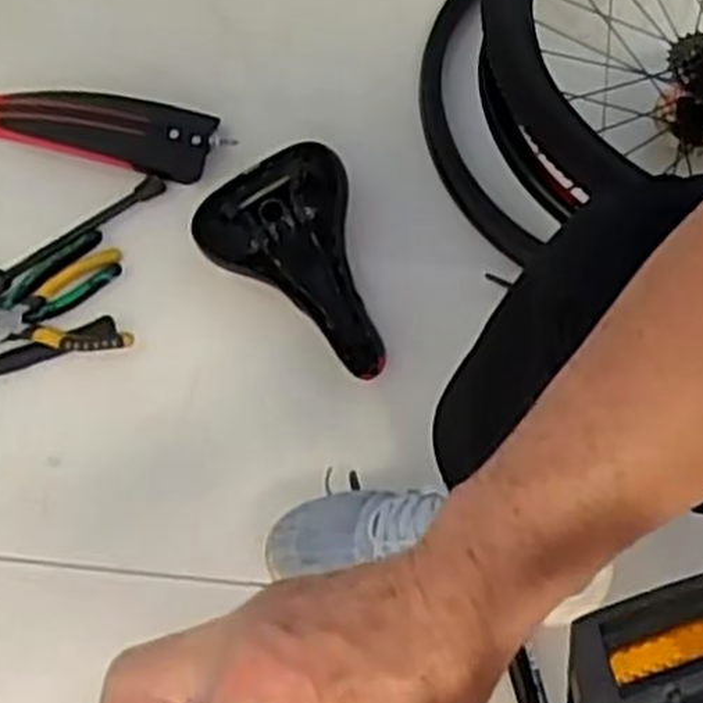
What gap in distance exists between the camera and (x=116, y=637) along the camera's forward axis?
939mm

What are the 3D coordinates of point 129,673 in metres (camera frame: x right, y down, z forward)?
(-0.073, 0.107, 0.369)

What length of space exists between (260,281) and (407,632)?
0.629 meters

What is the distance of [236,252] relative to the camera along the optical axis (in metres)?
0.936

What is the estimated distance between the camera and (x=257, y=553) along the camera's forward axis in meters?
0.936

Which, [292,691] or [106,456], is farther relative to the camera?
[106,456]

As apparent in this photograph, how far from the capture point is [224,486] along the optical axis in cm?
94.7

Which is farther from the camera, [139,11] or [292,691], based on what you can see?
[139,11]

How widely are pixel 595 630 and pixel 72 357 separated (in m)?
0.791

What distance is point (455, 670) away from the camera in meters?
0.342

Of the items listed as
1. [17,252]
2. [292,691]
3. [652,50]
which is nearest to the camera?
[292,691]

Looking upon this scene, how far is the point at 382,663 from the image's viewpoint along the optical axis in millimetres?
339

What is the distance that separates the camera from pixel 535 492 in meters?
0.344

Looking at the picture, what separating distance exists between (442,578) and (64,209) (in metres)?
0.776

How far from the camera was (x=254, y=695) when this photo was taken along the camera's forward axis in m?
0.335

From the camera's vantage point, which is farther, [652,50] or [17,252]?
[17,252]

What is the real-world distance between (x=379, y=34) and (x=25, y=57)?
40.7cm

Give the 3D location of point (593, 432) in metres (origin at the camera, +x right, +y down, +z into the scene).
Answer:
(0.088, 0.029, 0.338)

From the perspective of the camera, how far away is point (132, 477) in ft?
3.146

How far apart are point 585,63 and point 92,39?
22.95 inches

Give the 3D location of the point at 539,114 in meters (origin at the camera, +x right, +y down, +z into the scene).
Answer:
(0.166, -0.209, 0.794)

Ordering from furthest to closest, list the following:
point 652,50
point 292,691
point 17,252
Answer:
point 17,252
point 652,50
point 292,691

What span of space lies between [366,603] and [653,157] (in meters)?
0.691
